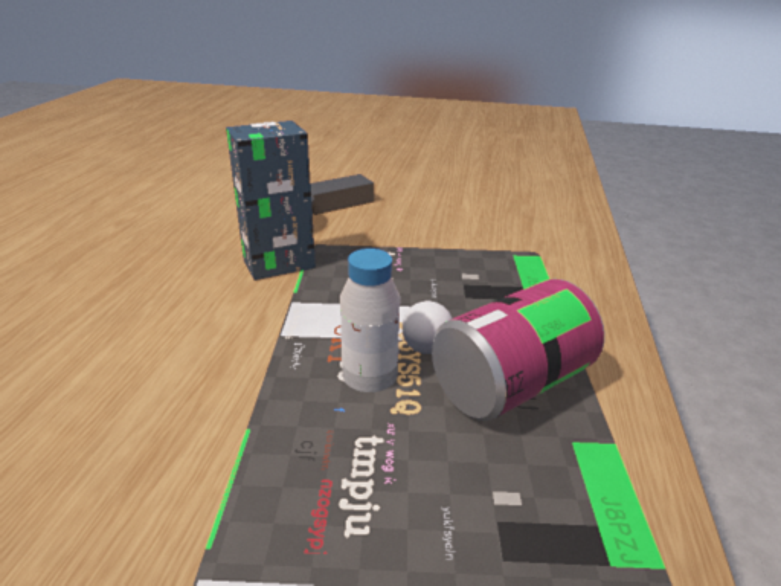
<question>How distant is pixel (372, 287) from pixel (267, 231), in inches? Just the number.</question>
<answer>7.7</answer>
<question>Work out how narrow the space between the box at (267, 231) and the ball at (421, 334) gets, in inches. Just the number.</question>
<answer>5.9</answer>
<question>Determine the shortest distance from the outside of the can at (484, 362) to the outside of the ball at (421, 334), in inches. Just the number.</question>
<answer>0.6</answer>
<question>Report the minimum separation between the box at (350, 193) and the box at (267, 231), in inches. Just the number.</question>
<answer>3.7</answer>
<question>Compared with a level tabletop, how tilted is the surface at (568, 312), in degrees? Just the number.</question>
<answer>31</answer>
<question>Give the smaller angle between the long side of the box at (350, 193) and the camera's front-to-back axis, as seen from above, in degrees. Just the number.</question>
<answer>58</answer>
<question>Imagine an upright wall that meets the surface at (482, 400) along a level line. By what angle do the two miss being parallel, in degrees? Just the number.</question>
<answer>0</answer>
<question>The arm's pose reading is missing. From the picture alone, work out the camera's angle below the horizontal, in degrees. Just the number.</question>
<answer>32</answer>
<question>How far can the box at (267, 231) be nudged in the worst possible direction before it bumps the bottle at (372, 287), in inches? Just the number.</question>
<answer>6.1</answer>
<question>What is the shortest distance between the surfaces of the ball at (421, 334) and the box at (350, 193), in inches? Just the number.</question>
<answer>10.8</answer>
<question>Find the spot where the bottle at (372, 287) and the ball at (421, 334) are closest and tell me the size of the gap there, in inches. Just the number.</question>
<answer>0.5</answer>
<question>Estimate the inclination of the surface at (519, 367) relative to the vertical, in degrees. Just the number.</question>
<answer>29</answer>
